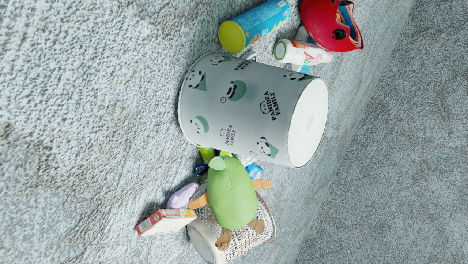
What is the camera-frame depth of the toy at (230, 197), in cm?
86.9
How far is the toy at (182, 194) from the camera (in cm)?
85.0
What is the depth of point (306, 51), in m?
0.97
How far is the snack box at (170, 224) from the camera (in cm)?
82.8
